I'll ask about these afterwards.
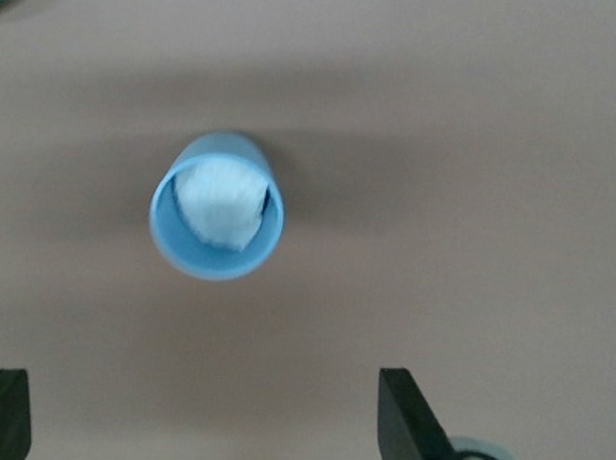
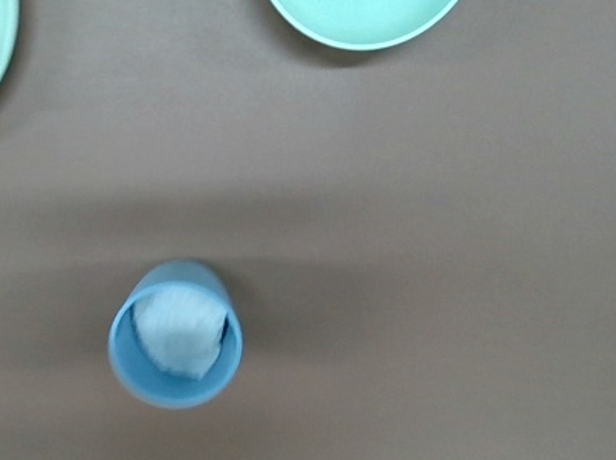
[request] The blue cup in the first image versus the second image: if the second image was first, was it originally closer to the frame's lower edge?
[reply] Yes
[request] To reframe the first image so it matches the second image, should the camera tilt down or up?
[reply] Up
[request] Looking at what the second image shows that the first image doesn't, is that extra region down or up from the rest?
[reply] Up
